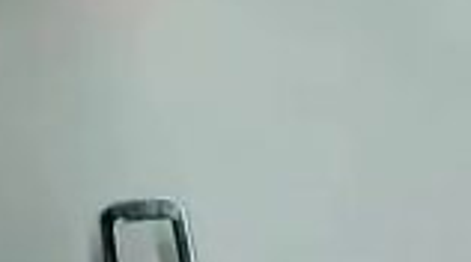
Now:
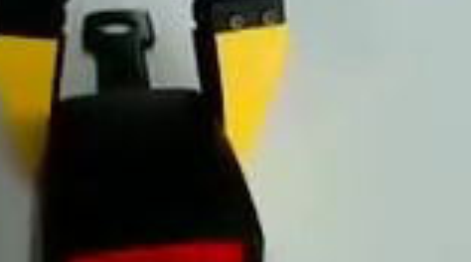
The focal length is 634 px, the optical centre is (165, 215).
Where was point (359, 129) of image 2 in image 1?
out of view
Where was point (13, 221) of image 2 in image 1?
out of view
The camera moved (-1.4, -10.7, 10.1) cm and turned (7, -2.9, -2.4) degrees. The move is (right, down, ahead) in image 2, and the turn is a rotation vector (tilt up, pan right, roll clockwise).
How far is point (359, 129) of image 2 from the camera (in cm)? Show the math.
In image 1: out of view, so can't triangulate
Depth by eye ≈ 20.7 cm
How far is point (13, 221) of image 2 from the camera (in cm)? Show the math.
In image 1: out of view, so can't triangulate
Depth by eye ≈ 18.0 cm
